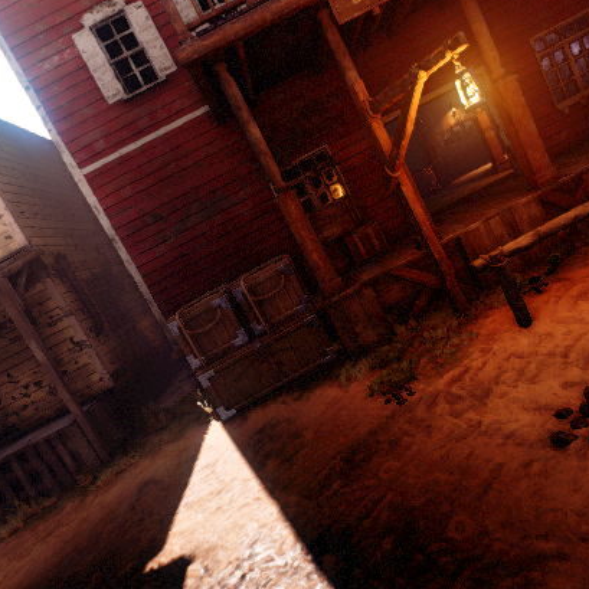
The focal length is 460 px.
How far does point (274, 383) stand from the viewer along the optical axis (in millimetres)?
7157

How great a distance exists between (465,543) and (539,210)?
5.52 metres

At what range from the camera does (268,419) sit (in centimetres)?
631

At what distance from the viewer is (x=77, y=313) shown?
9808 millimetres

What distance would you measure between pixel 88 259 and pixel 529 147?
9.95m

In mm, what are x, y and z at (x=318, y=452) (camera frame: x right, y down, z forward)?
(261, 1612, 4645)

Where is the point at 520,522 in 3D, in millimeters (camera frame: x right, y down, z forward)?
(1326, 1331, 2607)

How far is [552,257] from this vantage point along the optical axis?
5470mm

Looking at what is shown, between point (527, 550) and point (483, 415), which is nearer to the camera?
point (527, 550)

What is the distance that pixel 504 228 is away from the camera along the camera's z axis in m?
6.71

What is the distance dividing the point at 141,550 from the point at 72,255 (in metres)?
8.02

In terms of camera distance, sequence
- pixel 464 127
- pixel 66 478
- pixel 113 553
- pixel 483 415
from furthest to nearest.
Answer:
pixel 464 127
pixel 66 478
pixel 113 553
pixel 483 415

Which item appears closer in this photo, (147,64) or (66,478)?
(66,478)

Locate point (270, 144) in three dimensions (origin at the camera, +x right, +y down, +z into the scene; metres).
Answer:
(-0.46, -3.00, 9.33)

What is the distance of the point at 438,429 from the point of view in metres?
3.94

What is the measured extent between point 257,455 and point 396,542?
265 centimetres

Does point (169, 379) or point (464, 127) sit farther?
point (464, 127)

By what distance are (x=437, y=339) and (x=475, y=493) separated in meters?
3.01

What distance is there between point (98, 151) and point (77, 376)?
455 cm

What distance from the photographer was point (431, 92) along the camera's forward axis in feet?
30.1

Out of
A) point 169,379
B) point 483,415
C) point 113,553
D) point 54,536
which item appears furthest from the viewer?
point 169,379

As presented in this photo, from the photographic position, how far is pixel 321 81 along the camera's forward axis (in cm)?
921

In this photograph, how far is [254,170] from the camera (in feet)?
30.8
